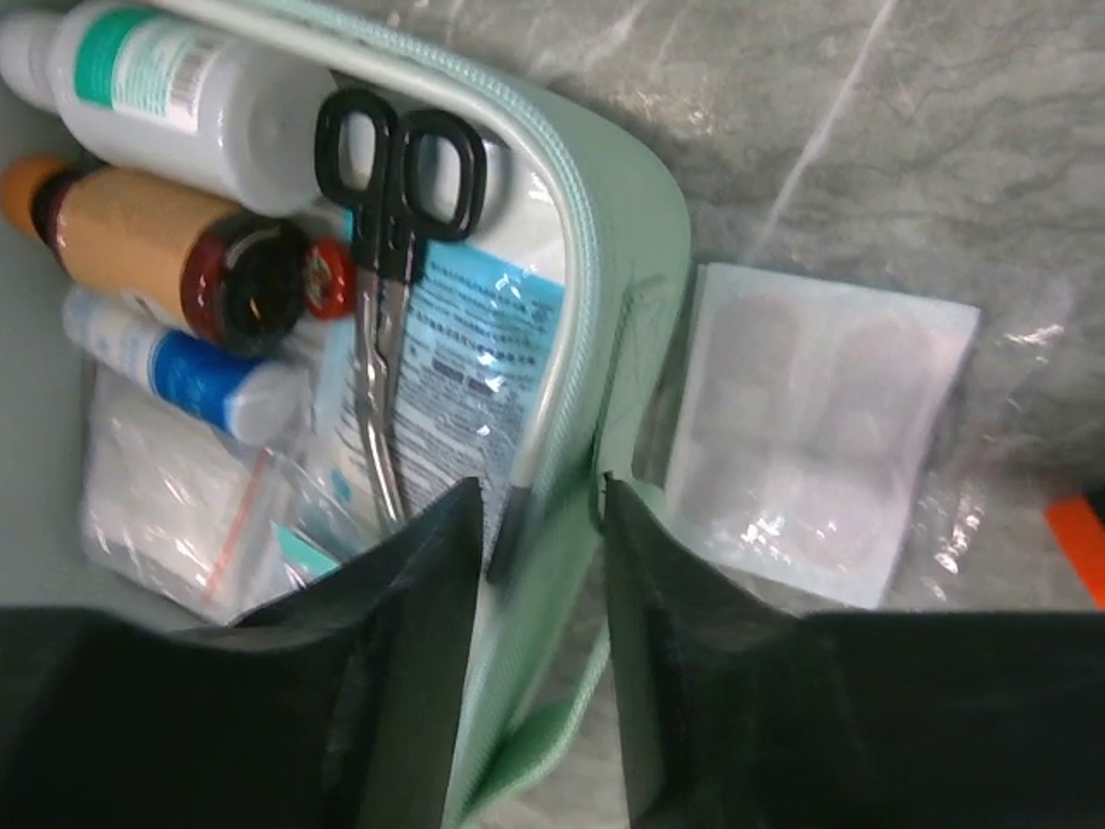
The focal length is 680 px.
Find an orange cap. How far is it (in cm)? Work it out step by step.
Position in the image: (28, 168)
Edges: (12, 225), (43, 153)
Span in pixels = √((43 − 12)² + (225 − 153)²) = 78 px
True span ≈ 2.6 cm
Depth = focal length × true span ÷ span in pixels = 680 × 2.6 ÷ 78 = 22.7 cm
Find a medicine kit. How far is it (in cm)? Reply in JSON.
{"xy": [351, 294], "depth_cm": 21.1}
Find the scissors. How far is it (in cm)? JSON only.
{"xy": [392, 223], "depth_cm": 18.9}
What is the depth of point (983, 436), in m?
0.174
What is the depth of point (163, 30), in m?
0.177
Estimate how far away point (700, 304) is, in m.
0.191
